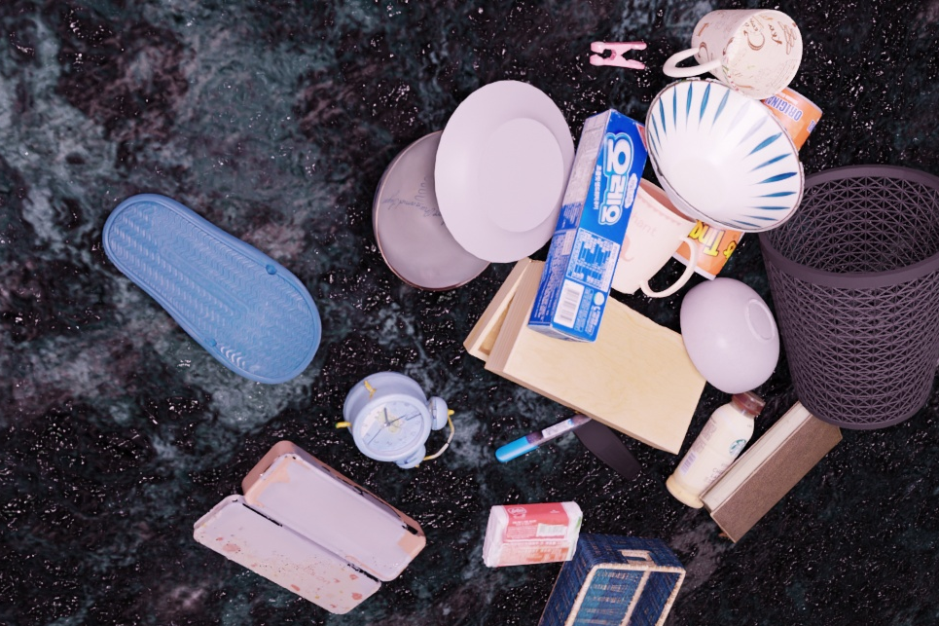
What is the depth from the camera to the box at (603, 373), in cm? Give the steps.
Opposite edges: (490, 303), (696, 407)
True size parallel to the image plane ≈ 25.9 cm
Apparent size = √((696 − 490)² + (407 − 303)²) = 231 px
Focal length ≈ 890 px
Depth = focal length × true size / apparent size = 890 × 25.9 / 231 = 99.8 cm
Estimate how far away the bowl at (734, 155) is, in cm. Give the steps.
Opposite edges: (647, 154), (798, 154)
True size parallel to the image plane ≈ 15.2 cm
Apparent size = 798 − 647 = 151 px
Depth = focal length × true size / apparent size = 890 × 15.2 / 151 = 89.6 cm
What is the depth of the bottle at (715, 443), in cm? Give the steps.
Opposite edges: (753, 392), (679, 501)
True size parallel to the image plane ≈ 16.8 cm
Apparent size = √((753 − 679)² + (501 − 392)²) = 132 px
Depth = focal length × true size / apparent size = 890 × 16.8 / 132 = 113.3 cm
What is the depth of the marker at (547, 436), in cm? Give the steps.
Opposite edges: (496, 458), (586, 416)
True size parallel to the image plane ≈ 11.8 cm
Apparent size = √((586 − 496)² + (458 − 416)²) = 99 px
Depth = focal length × true size / apparent size = 890 × 11.8 / 99 = 106.1 cm
